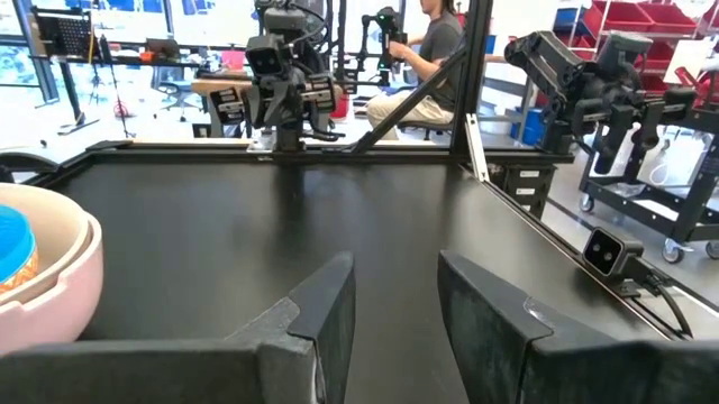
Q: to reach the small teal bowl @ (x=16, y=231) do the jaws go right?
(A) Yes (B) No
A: (B) No
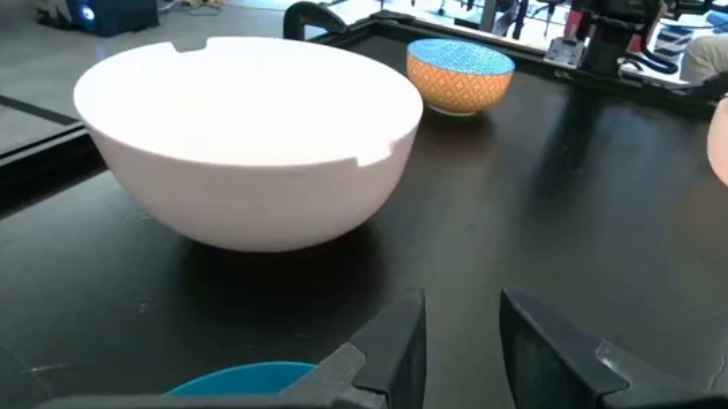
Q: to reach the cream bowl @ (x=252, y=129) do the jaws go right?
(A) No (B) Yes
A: (A) No
